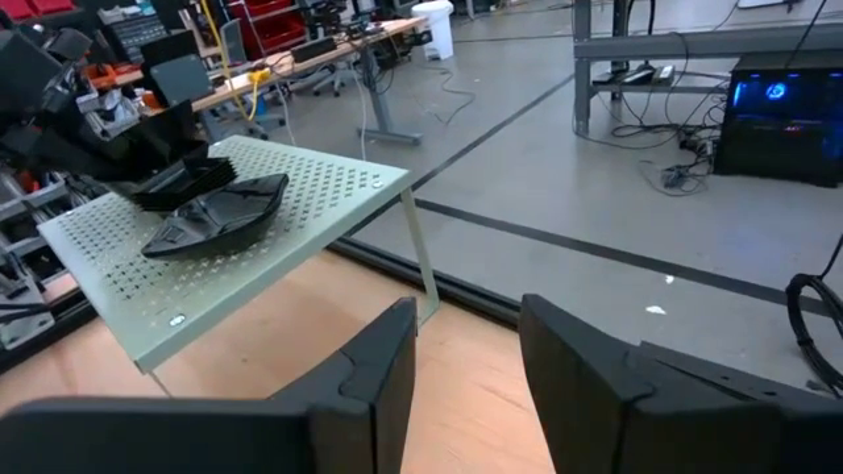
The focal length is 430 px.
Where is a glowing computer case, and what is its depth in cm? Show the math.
Position in the image: (788, 98)
Endpoints: (777, 59), (777, 178)
Apparent span = 178 - 59 = 119 px
Actual span ≈ 49.9 cm
Distance = focal length · actual span / apparent span = 430 · 49.9 / 119 = 180.3 cm
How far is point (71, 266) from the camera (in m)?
0.342
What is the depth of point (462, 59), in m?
4.714
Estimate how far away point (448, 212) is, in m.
2.231
